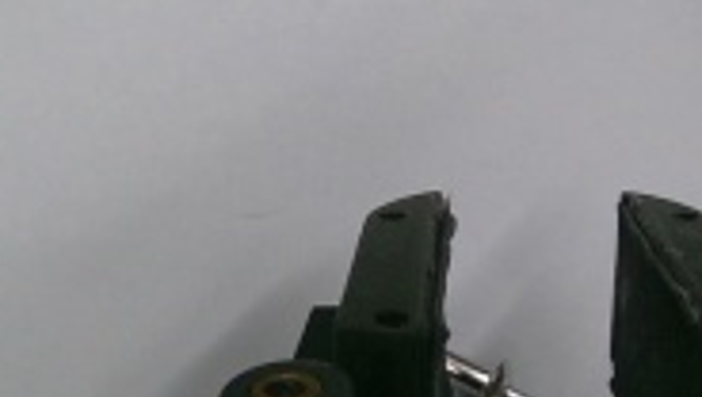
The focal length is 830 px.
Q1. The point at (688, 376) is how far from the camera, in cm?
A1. 7.6 cm

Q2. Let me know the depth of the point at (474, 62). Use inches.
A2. 6.1 in

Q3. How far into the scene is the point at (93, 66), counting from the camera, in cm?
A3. 14.6 cm

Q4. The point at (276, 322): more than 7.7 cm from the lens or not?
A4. Yes

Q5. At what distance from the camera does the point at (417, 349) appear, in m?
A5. 0.073 m

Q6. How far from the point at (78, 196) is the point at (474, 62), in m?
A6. 0.072 m

